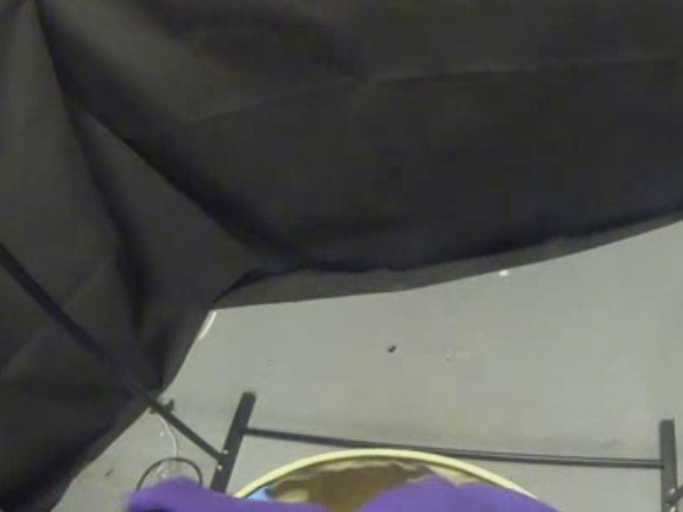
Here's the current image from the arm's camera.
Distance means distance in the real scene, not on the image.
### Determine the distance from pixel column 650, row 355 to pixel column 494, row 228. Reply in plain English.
Straight-line distance, pixel column 650, row 355 to pixel column 494, row 228: 0.490 meters.

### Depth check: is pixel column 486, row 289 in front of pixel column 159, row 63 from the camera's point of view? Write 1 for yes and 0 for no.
0

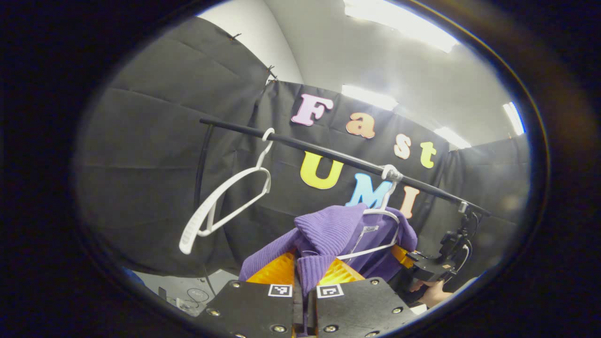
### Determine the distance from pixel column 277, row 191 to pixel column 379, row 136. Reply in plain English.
Straight-line distance, pixel column 277, row 191 to pixel column 379, row 136: 1.049 meters.

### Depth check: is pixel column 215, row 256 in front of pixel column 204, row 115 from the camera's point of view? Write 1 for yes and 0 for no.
0

